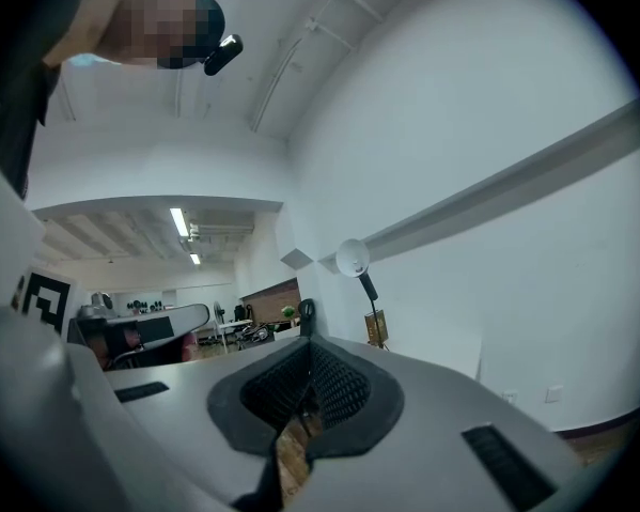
Could you estimate how far pixel (344, 120) is from the camera? No need to be exact.

The camera is 41 inches from pixel (344, 120).

Could you estimate how far pixel (174, 197) is from the camera? No need to be exact.

The camera is 40 inches from pixel (174, 197).

Could you estimate how far pixel (337, 273) is from the camera? No need to be exact.

The camera is 58 inches from pixel (337, 273).

Could you estimate how far pixel (386, 293) is from the camera? No need to be exact.

The camera is 42 inches from pixel (386, 293).

Could you estimate how far pixel (242, 258) is from the camera? No need to be exact.

The camera is 192 inches from pixel (242, 258).

Could you estimate how far pixel (312, 164) is from the camera? No need to be exact.

The camera is 55 inches from pixel (312, 164).

Distance from pixel (373, 341) to pixel (174, 197)? No need to be exact.

Around 76 inches, point to point.

